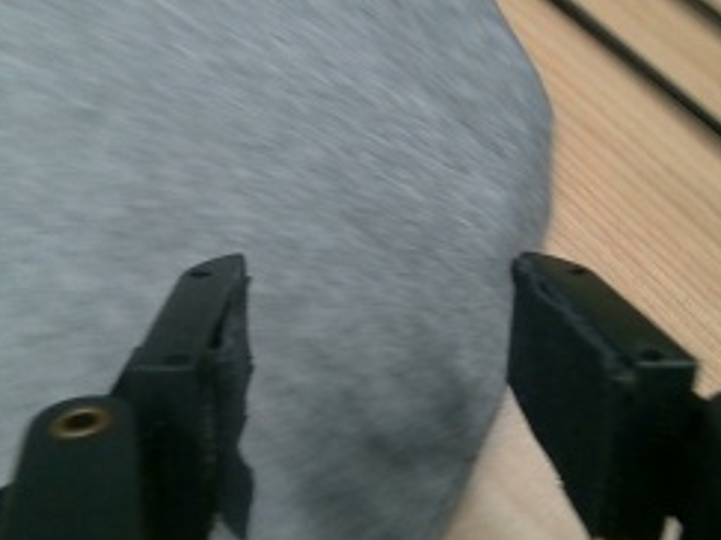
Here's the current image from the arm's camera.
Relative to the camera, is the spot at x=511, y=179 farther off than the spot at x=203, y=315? Yes
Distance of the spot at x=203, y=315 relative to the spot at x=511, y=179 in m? 0.095 metres
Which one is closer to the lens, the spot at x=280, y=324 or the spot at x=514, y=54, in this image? The spot at x=280, y=324
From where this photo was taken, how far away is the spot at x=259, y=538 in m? 0.101 metres
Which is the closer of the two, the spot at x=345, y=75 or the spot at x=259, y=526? The spot at x=259, y=526
